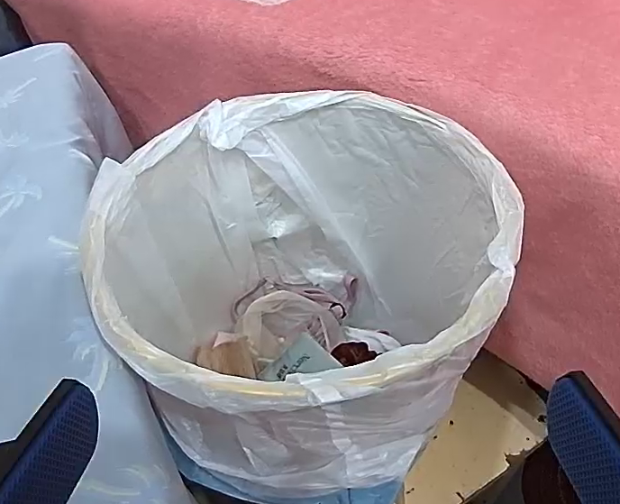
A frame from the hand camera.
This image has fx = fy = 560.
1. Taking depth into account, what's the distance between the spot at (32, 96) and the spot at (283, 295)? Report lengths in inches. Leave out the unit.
11.7
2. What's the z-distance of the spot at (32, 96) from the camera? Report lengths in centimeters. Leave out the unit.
46.1
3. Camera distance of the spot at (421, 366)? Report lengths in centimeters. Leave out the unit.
23.4
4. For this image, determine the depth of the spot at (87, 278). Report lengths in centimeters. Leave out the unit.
28.0
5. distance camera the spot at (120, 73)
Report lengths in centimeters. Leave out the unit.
58.6
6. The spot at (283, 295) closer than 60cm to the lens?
yes
